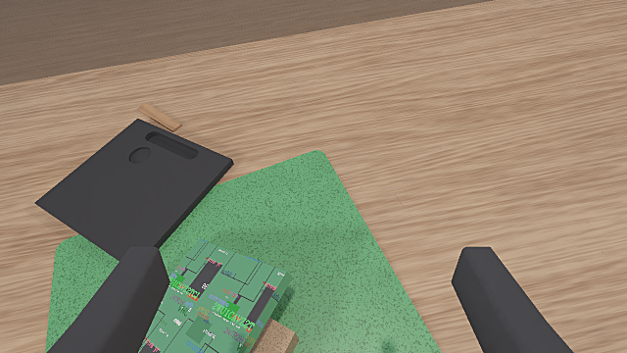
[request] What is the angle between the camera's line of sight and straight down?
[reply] 37 degrees
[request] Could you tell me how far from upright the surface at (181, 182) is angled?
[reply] 90 degrees
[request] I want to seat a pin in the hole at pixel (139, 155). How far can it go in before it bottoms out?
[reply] 0.4 cm
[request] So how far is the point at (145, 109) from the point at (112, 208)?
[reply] 17.8 cm
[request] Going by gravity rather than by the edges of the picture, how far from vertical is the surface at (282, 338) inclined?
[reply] 90 degrees
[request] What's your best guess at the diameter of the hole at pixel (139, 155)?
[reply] 2.8 cm
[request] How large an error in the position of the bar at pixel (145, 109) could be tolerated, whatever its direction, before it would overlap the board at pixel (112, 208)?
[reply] 0.8 cm
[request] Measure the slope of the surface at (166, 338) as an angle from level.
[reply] 22 degrees
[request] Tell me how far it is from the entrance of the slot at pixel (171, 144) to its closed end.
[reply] 0.8 cm
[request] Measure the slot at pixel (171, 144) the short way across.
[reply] 1.8 cm
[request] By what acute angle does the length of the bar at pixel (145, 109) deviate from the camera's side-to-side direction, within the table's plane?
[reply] 37 degrees
